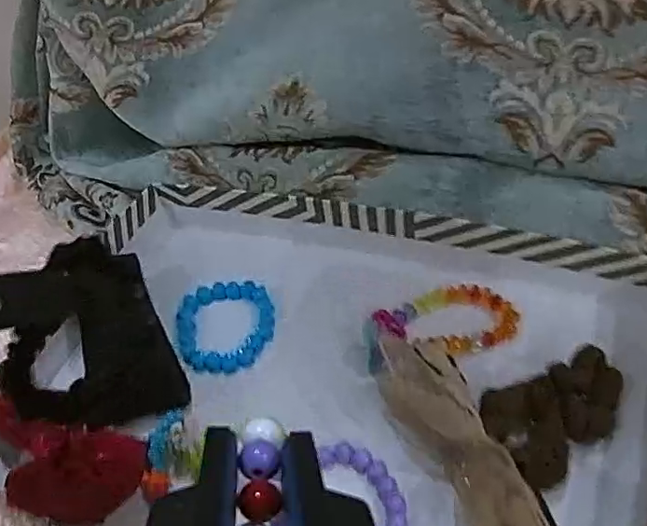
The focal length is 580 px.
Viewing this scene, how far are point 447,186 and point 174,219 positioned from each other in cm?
18.5

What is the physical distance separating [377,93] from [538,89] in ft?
0.320

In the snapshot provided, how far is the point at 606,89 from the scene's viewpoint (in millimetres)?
291

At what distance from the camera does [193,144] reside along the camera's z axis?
41.5cm

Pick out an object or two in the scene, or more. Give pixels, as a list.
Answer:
- multicoloured bead bracelet [259, 507]
- purple bracelet [374, 489]

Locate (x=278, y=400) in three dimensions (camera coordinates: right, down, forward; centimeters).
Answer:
(-2.2, 6.8, 27.8)

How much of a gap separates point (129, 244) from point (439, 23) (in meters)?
0.240

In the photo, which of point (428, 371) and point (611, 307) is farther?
point (611, 307)

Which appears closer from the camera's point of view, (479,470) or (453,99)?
(479,470)

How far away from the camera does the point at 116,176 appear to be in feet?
1.413

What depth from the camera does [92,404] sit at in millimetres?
263

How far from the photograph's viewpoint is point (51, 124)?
45.3 centimetres

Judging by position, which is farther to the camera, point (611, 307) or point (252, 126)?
point (252, 126)

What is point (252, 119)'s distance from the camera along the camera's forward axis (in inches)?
14.68

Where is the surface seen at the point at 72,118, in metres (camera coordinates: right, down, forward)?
(-0.213, -0.128, 0.448)

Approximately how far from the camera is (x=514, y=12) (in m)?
0.296

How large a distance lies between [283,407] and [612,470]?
16.3 cm

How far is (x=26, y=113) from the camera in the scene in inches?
17.93
